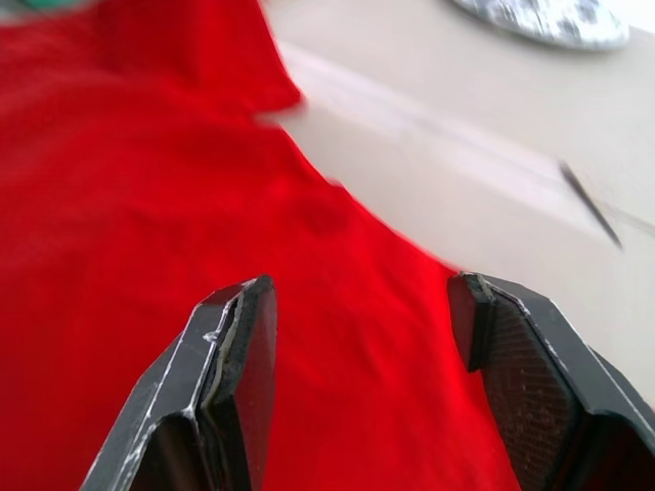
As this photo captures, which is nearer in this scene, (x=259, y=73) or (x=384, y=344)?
(x=384, y=344)

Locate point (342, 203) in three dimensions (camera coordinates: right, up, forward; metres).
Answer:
(0.008, 0.020, 0.199)

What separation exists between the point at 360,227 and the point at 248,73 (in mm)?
138

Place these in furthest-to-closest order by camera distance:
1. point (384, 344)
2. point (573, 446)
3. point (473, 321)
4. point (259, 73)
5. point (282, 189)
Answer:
1. point (259, 73)
2. point (282, 189)
3. point (384, 344)
4. point (473, 321)
5. point (573, 446)

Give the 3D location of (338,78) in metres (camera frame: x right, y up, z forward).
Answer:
(0.008, 0.115, 0.276)

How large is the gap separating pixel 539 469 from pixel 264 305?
5.6 centimetres

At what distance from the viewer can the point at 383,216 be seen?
0.647ft

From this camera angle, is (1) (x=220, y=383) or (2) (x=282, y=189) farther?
(2) (x=282, y=189)

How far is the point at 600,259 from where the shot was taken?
208mm

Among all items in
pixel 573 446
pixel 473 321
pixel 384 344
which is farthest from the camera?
pixel 384 344

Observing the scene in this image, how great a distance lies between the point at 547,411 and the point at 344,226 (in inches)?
5.36

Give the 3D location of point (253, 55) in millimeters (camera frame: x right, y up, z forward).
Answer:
(-49, 124, 262)

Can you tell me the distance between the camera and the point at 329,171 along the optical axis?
0.703 feet

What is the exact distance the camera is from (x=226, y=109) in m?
0.236

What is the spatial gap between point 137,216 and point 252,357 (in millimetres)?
135

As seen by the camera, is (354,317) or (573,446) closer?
(573,446)

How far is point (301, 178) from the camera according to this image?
8.22 inches

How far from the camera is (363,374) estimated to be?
0.434 feet

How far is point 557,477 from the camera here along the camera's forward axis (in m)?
0.061

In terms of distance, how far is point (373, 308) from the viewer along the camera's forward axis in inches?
6.39

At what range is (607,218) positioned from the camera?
228 millimetres

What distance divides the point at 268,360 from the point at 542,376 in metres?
0.050

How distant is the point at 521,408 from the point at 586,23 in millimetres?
469
